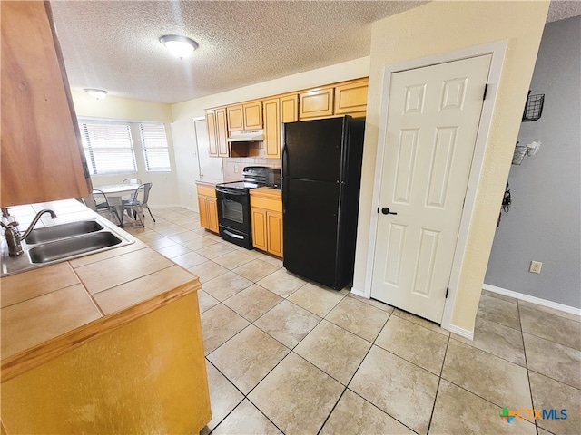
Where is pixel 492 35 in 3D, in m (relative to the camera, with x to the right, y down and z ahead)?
(1.28, -1.15, 1.53)

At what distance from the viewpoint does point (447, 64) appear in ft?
5.52

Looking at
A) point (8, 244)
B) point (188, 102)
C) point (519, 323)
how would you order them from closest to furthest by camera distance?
point (8, 244)
point (519, 323)
point (188, 102)

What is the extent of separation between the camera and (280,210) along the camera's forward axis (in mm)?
3113

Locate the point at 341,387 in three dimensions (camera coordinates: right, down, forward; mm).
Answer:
(330, 1096, 1555)

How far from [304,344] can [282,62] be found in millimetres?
2974

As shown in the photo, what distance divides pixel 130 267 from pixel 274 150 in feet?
8.30

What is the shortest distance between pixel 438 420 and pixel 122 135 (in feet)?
22.5

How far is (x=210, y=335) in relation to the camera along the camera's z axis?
200cm

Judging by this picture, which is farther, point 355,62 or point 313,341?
point 355,62

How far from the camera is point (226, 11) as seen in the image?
1.79 meters

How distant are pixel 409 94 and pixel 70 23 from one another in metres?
2.71

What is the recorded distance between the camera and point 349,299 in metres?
2.46

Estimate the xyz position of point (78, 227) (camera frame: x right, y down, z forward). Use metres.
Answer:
(-1.69, 0.08, 1.92)

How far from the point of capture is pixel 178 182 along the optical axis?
618 centimetres

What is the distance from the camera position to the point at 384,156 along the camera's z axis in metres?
2.07

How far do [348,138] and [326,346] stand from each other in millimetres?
1758

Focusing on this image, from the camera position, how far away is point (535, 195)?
7.31 feet

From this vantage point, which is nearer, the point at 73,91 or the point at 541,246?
the point at 541,246

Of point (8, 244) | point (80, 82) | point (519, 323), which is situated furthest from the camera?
point (80, 82)

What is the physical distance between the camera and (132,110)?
5.05 metres

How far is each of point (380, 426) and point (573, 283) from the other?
2.29 metres

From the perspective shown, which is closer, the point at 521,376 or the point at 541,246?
the point at 521,376
